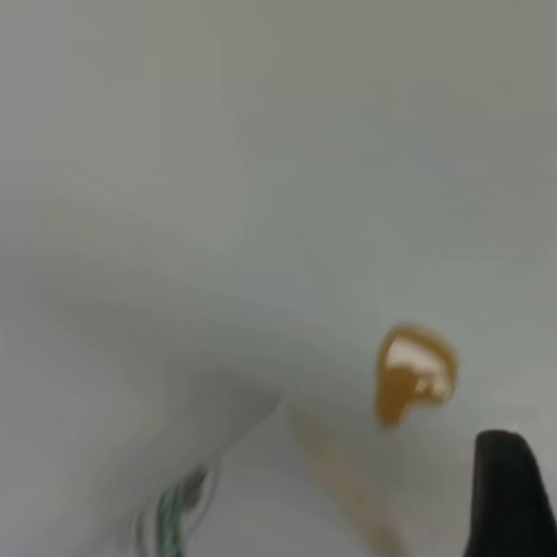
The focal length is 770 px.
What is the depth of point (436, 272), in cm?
36.8
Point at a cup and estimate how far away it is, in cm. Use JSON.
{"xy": [187, 531], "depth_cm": 34.8}
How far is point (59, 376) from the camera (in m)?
0.352
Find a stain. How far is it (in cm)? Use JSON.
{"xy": [415, 372], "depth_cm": 36.2}
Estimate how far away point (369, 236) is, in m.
0.367
